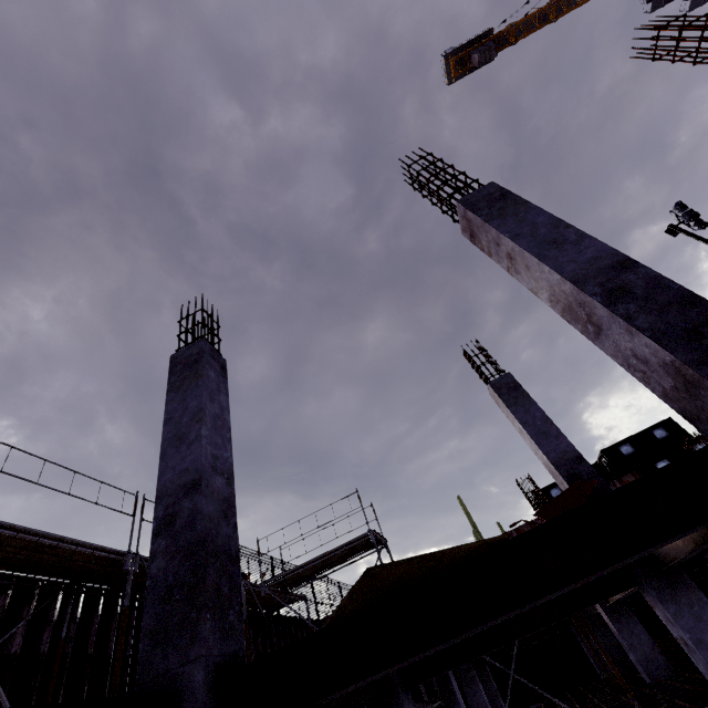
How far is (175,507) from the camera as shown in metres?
3.74

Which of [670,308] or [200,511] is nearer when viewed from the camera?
[670,308]

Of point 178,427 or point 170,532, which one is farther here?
point 178,427

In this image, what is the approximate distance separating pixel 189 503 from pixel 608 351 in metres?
4.59

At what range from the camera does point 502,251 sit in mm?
4684

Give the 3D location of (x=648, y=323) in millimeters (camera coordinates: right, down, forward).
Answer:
(2554, -264, 3066)

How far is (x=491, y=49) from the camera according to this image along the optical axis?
42594 millimetres

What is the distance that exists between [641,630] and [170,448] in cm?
1184

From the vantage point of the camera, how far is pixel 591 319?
11.8 ft

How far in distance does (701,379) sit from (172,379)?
19.2 feet

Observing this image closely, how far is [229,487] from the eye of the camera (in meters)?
4.25

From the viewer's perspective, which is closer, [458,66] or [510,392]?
[510,392]

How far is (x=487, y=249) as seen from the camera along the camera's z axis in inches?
201

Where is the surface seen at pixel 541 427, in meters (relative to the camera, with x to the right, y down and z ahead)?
(4.09, 1.61, 7.73)

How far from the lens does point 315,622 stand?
16.3 metres

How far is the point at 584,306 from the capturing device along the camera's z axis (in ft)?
11.8

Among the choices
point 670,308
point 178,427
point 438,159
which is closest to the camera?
point 670,308

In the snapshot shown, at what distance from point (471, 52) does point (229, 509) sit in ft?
189

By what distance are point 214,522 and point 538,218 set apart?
202 inches

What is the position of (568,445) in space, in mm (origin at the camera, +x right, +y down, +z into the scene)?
(4427, 1887, 7320)

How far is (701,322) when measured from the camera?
291 cm

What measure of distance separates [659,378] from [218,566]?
441 centimetres

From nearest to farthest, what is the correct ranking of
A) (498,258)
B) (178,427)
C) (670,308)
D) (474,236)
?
1. (670,308)
2. (178,427)
3. (498,258)
4. (474,236)
